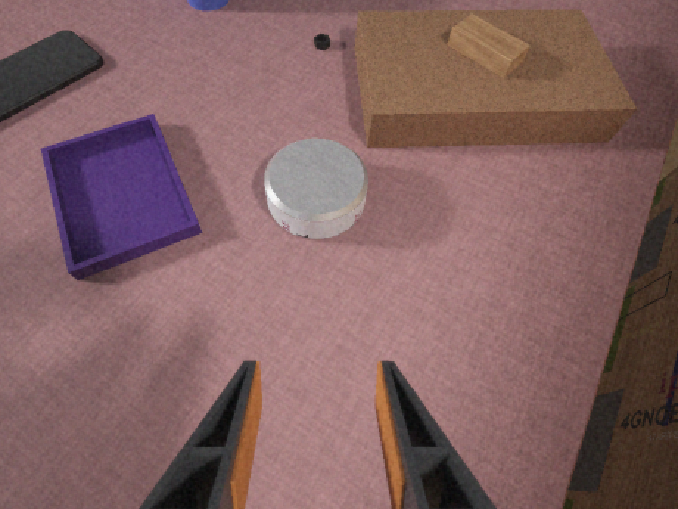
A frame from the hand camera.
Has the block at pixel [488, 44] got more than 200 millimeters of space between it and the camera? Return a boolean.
True
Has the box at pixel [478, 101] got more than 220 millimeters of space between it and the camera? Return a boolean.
True
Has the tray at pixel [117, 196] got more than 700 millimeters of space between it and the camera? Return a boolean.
False
